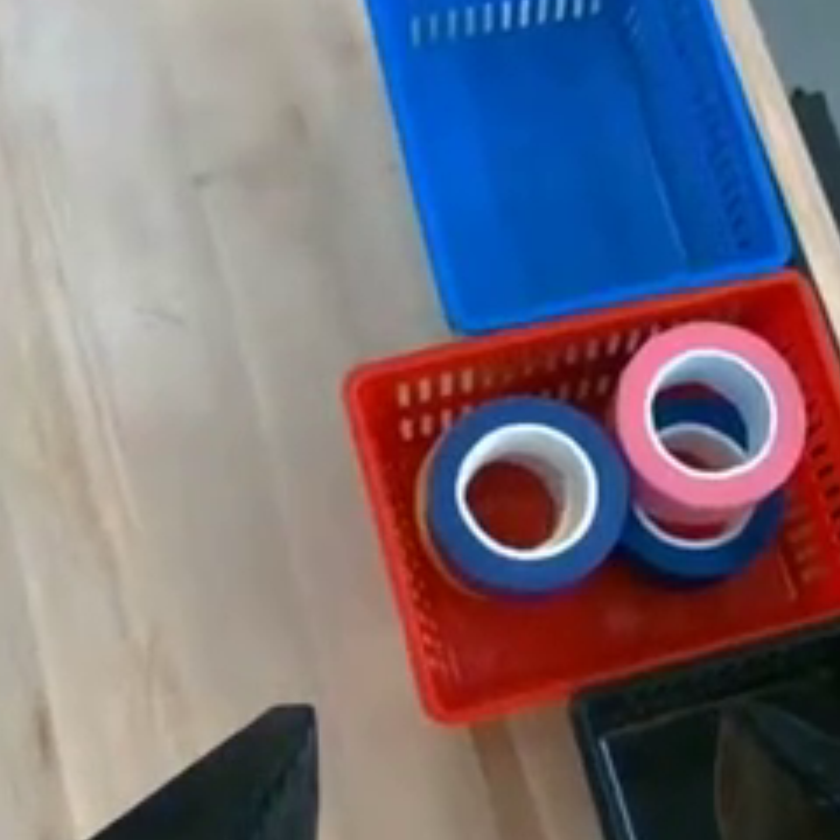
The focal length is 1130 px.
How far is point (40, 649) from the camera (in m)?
0.385
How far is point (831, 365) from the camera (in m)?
0.354
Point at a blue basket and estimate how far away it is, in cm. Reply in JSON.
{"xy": [596, 197], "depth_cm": 42.5}
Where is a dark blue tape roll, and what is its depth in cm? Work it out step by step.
Position in the image: (512, 572)
Edges: (425, 497), (628, 497)
Size in the image = 628 - 425 = 203 px
Physical size ~ 6.3 cm
Distance from the camera = focal length * physical size / size in the image = 1130 * 6.3 / 203 = 35.1 cm
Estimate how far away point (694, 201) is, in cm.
40.5
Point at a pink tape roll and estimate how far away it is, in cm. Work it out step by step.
Position in the image: (712, 358)
Edges: (681, 326), (738, 510)
Size in the image = sqrt((738 - 681)**2 + (510 - 326)**2) = 193 px
Physical size ~ 6.1 cm
Distance from the camera = focal length * physical size / size in the image = 1130 * 6.1 / 193 = 35.7 cm
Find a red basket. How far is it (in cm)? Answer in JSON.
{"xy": [512, 656], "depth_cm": 38.6}
